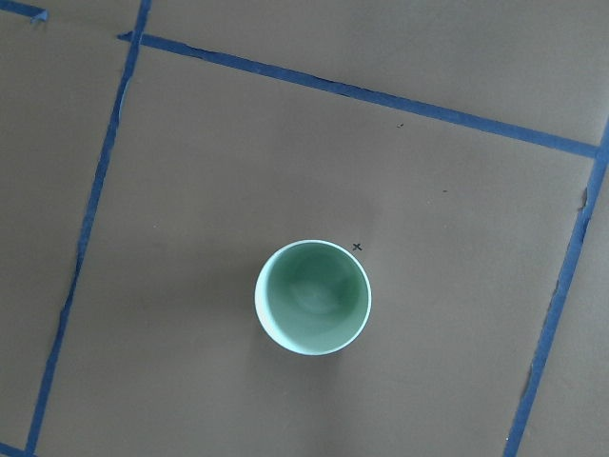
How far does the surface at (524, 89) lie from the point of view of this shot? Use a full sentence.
The camera is separated from the surface at (524, 89) by 350 millimeters.

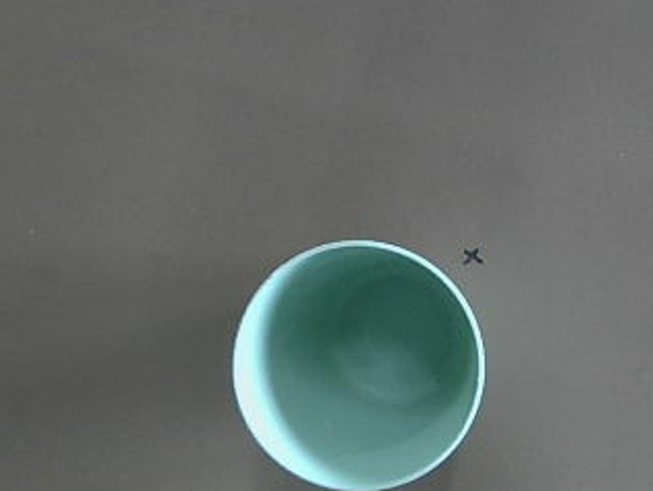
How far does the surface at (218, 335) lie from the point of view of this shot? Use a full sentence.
The camera is separated from the surface at (218, 335) by 384 millimeters.

